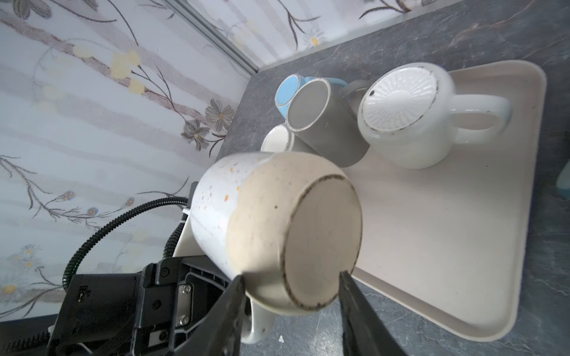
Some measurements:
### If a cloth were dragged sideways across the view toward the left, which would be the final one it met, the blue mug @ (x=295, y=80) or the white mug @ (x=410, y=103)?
The blue mug

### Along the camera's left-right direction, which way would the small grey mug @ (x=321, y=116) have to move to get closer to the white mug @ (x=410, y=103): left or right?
Right

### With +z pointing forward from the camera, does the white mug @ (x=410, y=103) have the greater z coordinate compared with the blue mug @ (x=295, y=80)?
No

